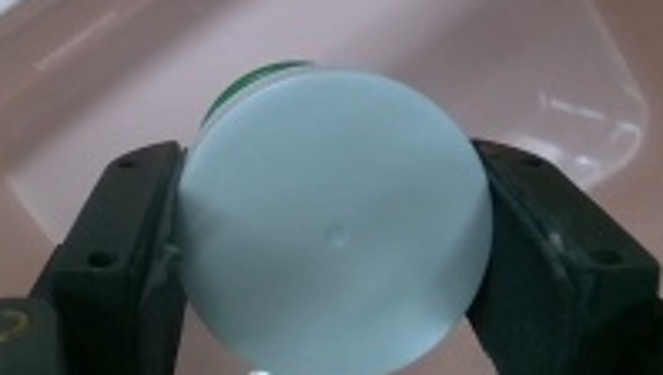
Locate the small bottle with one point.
column 339, row 222
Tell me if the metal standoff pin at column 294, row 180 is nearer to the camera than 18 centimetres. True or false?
Not in frame
